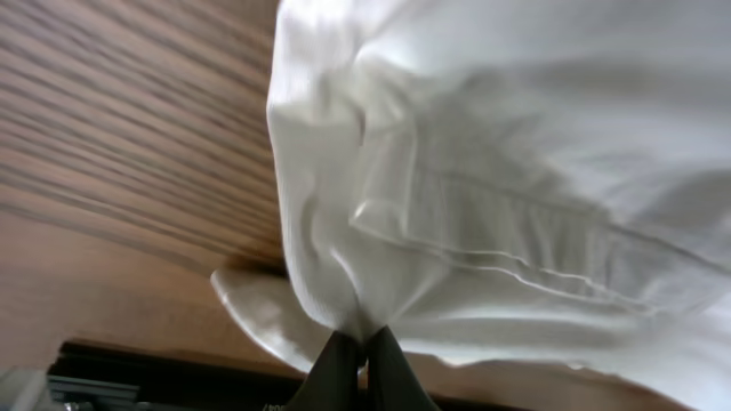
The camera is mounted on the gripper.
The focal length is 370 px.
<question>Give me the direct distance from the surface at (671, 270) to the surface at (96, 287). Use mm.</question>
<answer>Approximately 263 millimeters.</answer>
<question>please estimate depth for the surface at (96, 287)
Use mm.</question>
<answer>178 millimeters from the camera.</answer>
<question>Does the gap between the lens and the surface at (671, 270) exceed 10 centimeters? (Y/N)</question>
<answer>Y</answer>
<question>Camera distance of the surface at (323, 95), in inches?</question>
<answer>Estimated at 4.1 inches.</answer>
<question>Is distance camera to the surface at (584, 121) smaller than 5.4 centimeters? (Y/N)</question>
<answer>N</answer>
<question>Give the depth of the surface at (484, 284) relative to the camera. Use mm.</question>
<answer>Looks like 159 millimeters.</answer>
